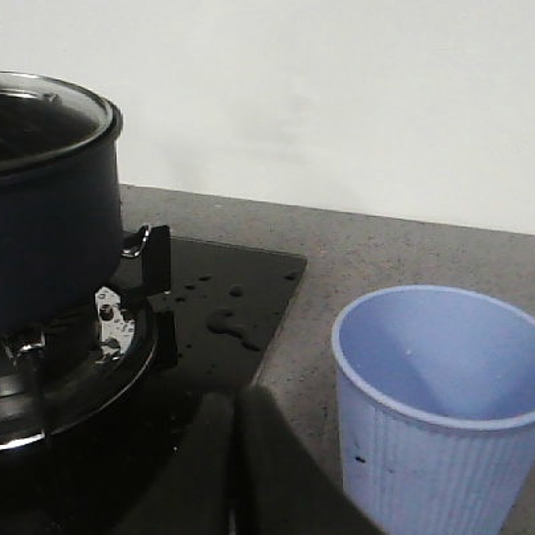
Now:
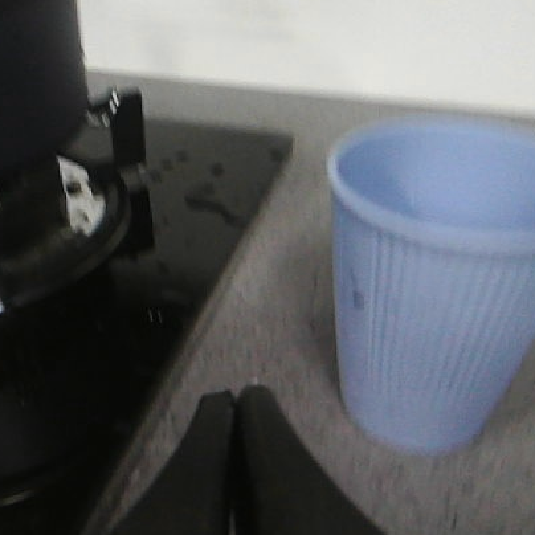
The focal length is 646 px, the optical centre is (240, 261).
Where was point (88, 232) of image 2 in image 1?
[118, 358]
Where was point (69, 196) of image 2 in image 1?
[102, 320]
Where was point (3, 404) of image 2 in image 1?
[41, 534]
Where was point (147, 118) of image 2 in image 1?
[173, 242]
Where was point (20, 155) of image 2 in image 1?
[64, 299]
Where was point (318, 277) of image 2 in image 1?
[328, 405]
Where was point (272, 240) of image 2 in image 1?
[286, 365]
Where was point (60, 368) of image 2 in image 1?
[92, 498]
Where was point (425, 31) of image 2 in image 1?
[428, 159]
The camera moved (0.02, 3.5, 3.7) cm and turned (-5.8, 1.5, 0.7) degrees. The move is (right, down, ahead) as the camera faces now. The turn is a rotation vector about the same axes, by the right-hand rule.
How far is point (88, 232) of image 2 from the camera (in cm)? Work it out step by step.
Match in image 1: (118, 358)
Lens distortion: small
Corrected for the turn = (118, 358) rotated by (5.8, -1.5, -0.7) degrees = (103, 294)
Disparity in y = 294 - 232 = 62 px
Pixels from centre = 294 - 261 = 33 px
Depth = (focal length * move down - pixels from centre * move ahead) / disparity = (646 * 3.5 - 33 * 3.7) / 62 = (2261 - 122.1) / 62 = 2138.9 / 62 = 34.5 cm
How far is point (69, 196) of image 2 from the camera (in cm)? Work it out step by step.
Match in image 1: (102, 320)
Lens distortion: small
Corrected for the turn = (102, 320) rotated by (5.8, -1.5, -0.7) degrees = (85, 256)
Disparity in y = 256 - 196 = 60 px
Pixels from centre = 256 - 261 = -5 px
Depth = (focal length * move down - pixels from centre * move ahead) / disparity = (646 * 3.5 - (-5) * 3.7) / 60 = (2261 - (-18.5)) / 60 = 2279.5 / 60 = 38.0 cm
